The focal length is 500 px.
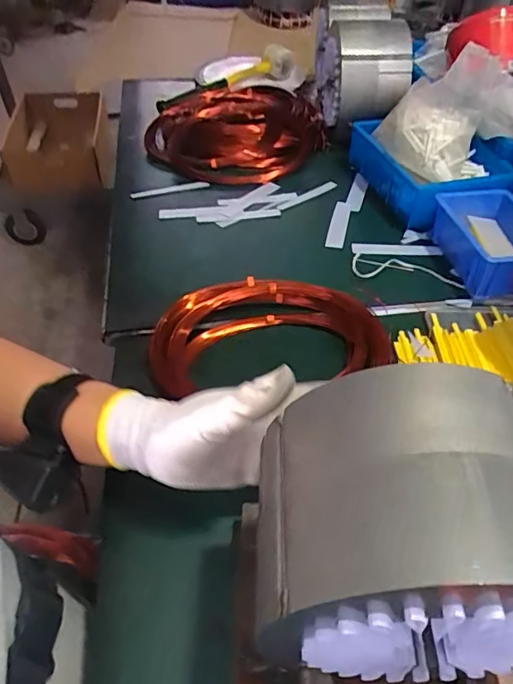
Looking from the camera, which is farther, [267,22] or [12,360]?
[267,22]

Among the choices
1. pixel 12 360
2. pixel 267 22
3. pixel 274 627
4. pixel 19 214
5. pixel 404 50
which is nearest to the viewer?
pixel 274 627

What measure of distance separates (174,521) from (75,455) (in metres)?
0.091

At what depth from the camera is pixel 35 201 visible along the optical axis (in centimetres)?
201.4

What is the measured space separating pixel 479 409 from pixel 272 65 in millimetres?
971

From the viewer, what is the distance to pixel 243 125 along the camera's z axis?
32.00 inches

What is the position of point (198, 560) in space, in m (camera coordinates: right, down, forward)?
(-0.043, 0.164, 0.365)

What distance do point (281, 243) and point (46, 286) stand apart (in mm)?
1510

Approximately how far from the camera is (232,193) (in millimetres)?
721

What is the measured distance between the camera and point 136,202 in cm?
71.3

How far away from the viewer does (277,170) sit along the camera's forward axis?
2.504 feet

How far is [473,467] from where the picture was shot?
0.188m

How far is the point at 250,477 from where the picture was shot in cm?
35.2

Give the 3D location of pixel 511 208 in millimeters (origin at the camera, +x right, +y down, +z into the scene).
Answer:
(311, -162, 607)

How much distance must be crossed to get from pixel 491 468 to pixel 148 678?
26.9 centimetres

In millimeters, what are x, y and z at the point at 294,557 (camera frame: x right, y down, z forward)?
(16, 90, 201)

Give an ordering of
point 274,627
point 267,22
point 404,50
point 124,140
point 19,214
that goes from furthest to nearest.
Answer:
1. point 19,214
2. point 267,22
3. point 124,140
4. point 404,50
5. point 274,627

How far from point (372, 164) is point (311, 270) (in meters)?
0.227

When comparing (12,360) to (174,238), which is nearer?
(12,360)

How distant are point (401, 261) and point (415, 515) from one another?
18.15 inches

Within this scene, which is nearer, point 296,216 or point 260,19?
point 296,216

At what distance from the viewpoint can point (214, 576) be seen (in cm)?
35.7

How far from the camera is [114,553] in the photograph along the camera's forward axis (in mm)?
365
